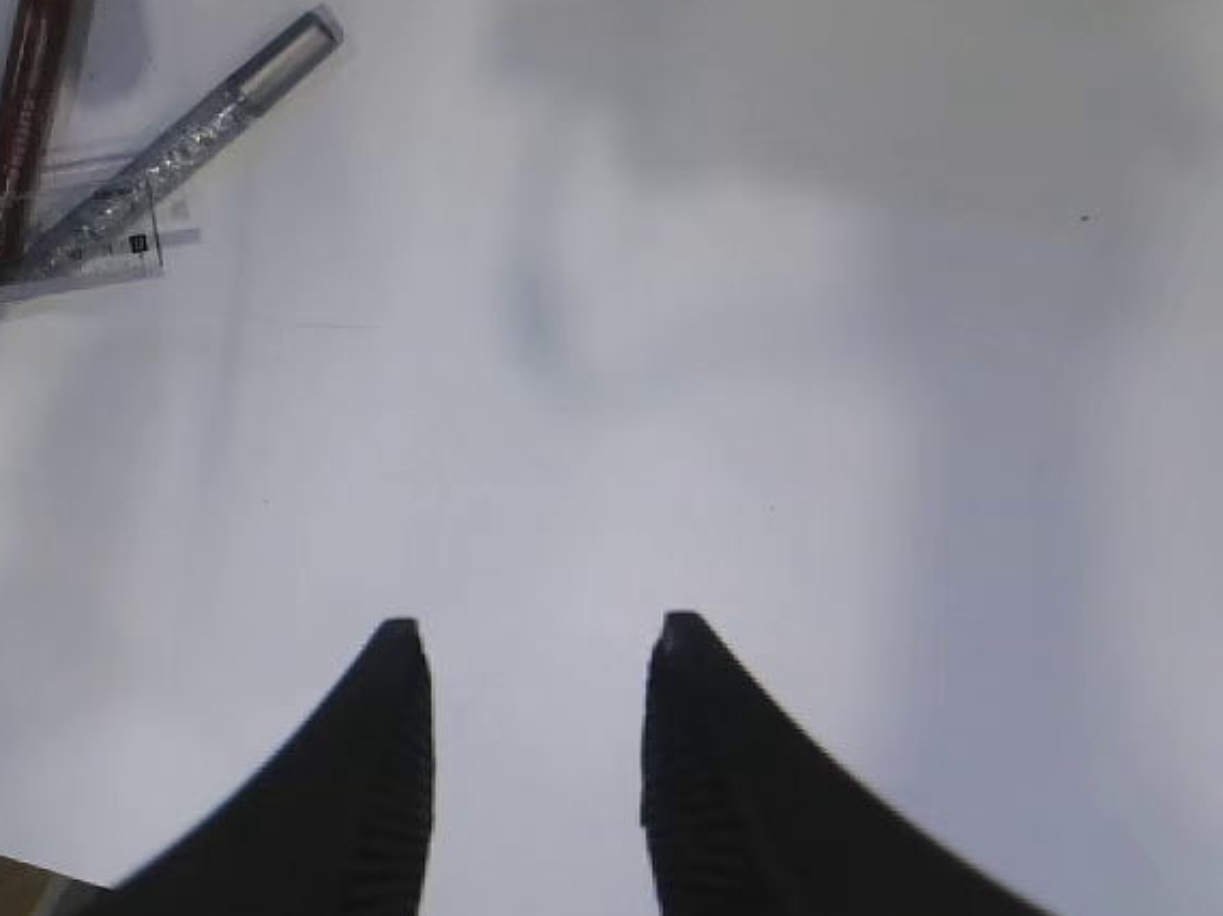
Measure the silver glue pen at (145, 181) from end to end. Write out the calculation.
Real size ≈ 12.9 cm
Opposite edges: (29, 279), (336, 21)
Size in pixels = sqrt((336 - 29)^2 + (279 - 21)^2) = 401 px
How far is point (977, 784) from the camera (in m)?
0.307
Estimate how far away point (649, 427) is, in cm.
31.1
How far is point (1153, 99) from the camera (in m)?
0.276
